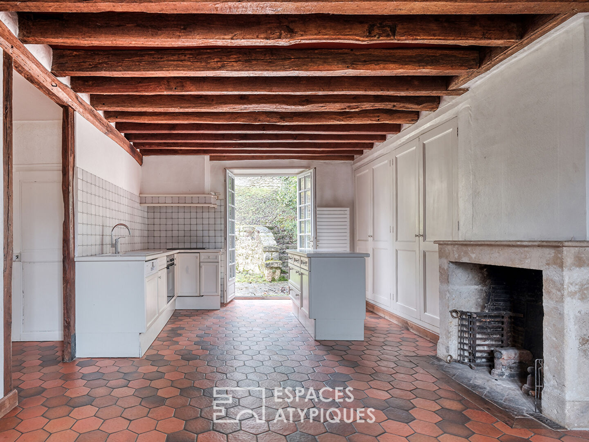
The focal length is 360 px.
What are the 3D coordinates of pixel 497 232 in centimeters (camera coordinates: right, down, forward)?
(158, 9, 282)

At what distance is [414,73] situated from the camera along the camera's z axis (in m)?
2.84

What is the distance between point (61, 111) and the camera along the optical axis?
357 centimetres

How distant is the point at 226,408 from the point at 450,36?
2763 mm

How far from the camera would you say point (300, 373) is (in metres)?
2.81

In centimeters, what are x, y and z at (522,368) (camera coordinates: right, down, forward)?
(176, 114, 278)

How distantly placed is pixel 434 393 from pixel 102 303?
285cm

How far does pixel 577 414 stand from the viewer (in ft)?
6.64

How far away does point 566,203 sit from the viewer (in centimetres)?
217

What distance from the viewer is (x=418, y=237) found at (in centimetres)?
400

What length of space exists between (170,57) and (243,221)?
918cm

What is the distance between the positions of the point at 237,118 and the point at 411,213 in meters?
2.25

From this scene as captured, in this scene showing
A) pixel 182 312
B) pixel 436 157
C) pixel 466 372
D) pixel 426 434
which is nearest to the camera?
pixel 426 434

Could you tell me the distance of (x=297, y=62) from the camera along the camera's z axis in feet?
8.98

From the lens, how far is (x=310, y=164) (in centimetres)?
621

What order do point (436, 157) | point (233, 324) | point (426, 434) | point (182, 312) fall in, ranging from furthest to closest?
point (182, 312)
point (233, 324)
point (436, 157)
point (426, 434)

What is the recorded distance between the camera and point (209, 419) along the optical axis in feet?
6.93

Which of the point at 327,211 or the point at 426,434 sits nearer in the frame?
the point at 426,434

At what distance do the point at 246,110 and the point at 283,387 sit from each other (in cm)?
256

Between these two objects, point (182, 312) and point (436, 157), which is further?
point (182, 312)

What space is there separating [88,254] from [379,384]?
9.70ft

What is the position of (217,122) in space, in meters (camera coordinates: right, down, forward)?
(-0.86, -1.10, 4.04)

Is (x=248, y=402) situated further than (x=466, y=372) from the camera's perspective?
No
